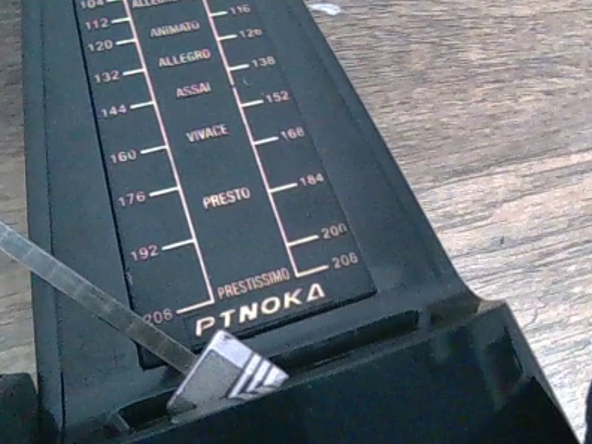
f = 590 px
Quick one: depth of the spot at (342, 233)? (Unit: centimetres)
Approx. 10.2 cm
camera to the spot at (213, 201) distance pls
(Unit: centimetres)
Approx. 10.4 cm
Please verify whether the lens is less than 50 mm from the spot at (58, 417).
Nope
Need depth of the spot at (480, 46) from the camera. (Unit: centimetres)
Approx. 18.7 cm
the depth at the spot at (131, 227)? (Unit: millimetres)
Approx. 102 mm
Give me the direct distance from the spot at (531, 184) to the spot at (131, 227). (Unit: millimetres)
Approx. 146 mm
